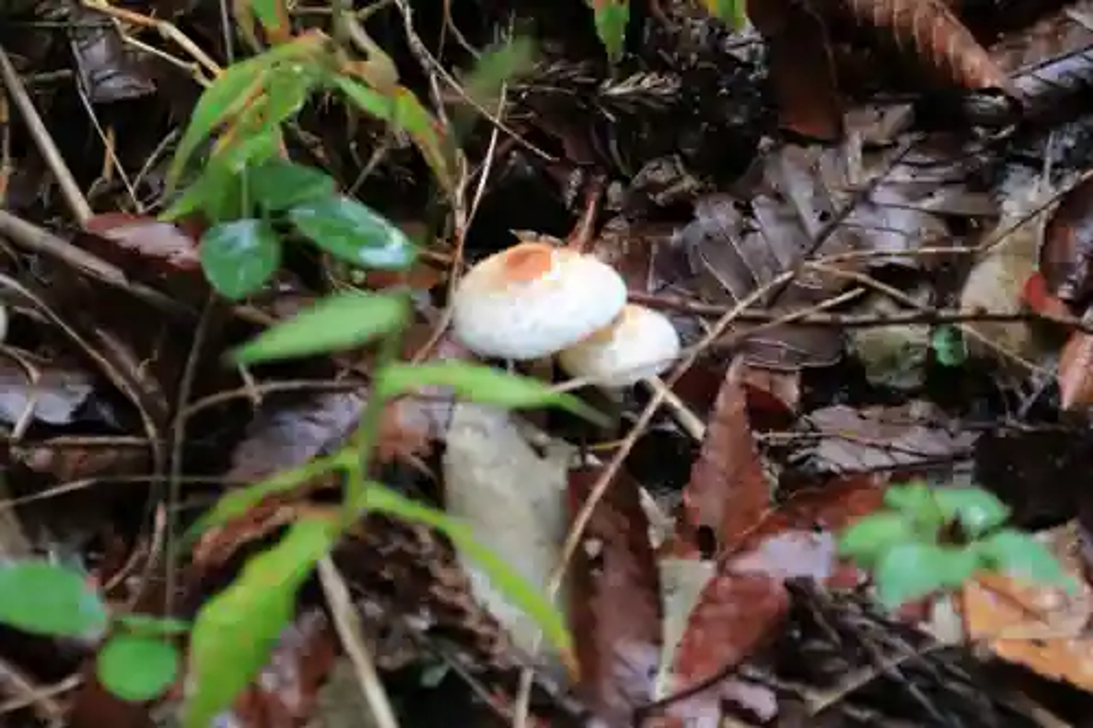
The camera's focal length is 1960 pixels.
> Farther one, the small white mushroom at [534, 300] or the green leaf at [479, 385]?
small white mushroom
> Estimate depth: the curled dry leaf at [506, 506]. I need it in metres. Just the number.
0.492
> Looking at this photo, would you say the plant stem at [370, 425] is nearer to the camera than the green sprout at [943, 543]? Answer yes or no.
Yes.
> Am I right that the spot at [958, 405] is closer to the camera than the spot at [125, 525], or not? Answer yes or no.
No.
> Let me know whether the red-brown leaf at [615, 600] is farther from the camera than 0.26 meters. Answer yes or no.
Yes.
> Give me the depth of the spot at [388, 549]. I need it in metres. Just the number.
0.465
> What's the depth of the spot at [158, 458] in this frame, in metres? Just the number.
0.503
